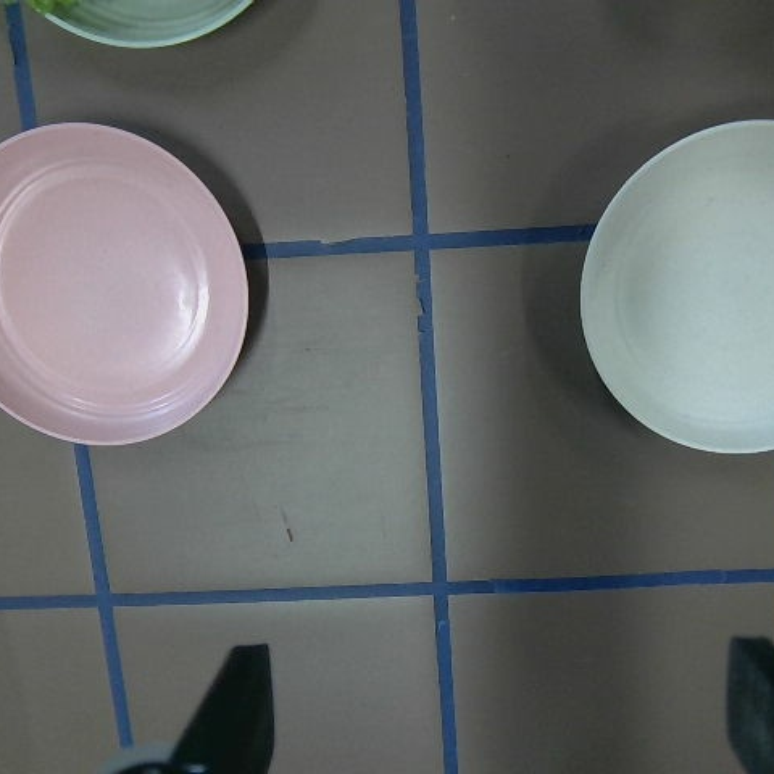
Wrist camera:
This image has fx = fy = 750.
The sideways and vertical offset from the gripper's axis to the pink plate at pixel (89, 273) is 23.8 cm to the left and 9.6 cm up.
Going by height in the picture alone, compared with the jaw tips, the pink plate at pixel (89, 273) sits higher.
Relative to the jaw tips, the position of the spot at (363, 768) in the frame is lower.
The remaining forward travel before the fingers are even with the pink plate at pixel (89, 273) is 33.2 cm.
